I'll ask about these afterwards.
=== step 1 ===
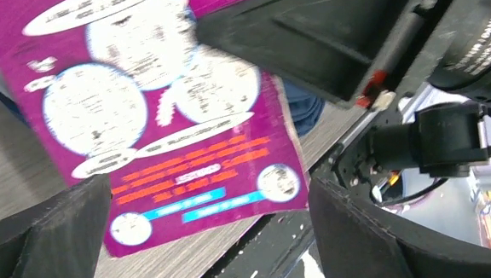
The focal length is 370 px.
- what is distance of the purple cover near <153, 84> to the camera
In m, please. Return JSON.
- {"estimate_m": 0.180}
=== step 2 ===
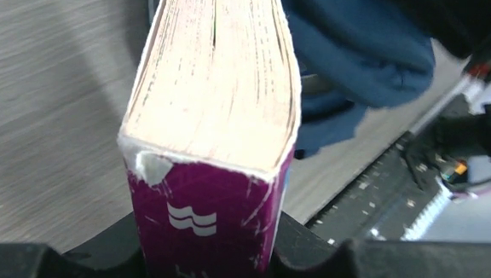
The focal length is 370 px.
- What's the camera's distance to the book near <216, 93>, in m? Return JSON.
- {"estimate_m": 0.064}
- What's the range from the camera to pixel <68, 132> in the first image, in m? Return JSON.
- {"estimate_m": 0.182}
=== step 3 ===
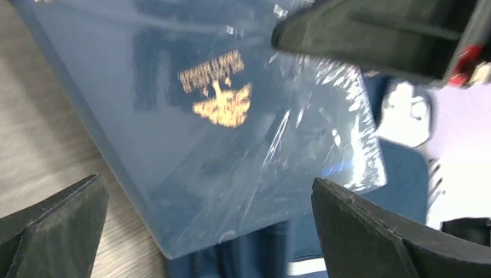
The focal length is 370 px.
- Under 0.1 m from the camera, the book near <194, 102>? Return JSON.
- {"estimate": false}
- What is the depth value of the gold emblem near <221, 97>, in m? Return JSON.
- {"estimate_m": 0.198}
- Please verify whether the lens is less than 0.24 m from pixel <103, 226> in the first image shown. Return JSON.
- {"estimate": true}
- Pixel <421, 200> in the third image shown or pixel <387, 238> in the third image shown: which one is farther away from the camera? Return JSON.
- {"estimate": "pixel <421, 200> in the third image shown"}
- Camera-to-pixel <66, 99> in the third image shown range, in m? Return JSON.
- {"estimate_m": 0.239}
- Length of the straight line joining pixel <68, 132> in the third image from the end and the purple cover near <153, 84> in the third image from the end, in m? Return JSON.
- {"estimate_m": 0.051}
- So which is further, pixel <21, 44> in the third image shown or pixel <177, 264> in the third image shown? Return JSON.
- {"estimate": "pixel <177, 264> in the third image shown"}
